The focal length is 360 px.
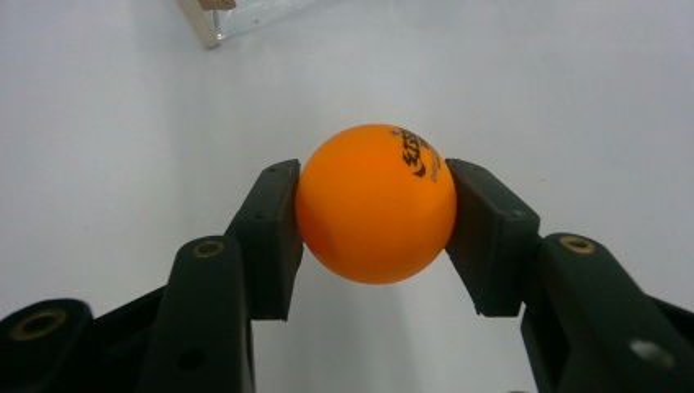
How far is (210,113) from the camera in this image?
0.690ft

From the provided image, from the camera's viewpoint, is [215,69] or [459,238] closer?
[459,238]

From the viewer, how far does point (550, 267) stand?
0.07m

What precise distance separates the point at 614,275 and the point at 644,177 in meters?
0.17

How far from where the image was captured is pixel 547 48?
0.20m

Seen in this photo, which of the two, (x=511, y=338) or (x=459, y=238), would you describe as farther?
(x=511, y=338)

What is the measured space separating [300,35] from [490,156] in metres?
0.13

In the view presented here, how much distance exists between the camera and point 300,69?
20.9cm

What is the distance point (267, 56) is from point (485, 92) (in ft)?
0.42

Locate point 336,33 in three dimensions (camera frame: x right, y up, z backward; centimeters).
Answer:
(-0.6, 9.6, -20.9)

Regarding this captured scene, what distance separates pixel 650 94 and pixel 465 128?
0.10m

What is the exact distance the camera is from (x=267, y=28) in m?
0.21

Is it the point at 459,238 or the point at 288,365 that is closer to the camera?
the point at 459,238

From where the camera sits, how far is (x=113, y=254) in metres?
0.21

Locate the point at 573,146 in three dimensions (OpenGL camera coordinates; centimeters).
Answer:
(12.3, 2.7, -19.2)

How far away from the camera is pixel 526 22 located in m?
0.20

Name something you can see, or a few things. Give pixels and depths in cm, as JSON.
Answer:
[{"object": "orange ball", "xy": [375, 202], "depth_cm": 8.4}]

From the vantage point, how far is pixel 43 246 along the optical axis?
0.689ft
